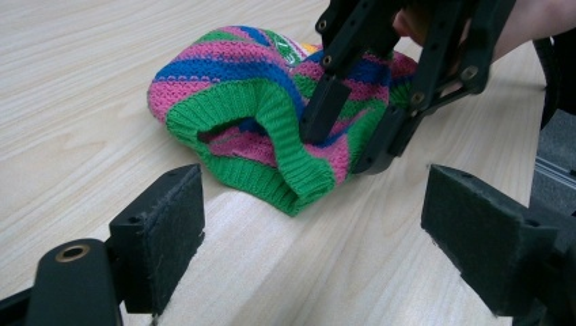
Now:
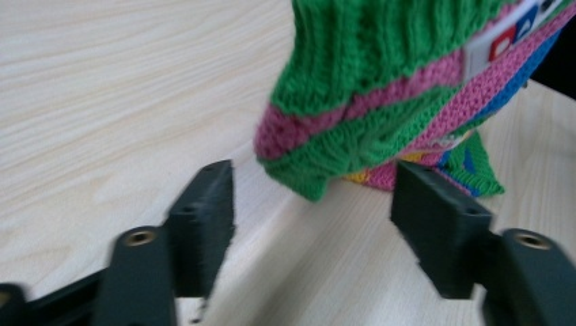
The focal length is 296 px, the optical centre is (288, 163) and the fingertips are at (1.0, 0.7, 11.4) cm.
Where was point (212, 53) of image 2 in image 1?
[200, 19]
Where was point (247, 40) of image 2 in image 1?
[229, 6]
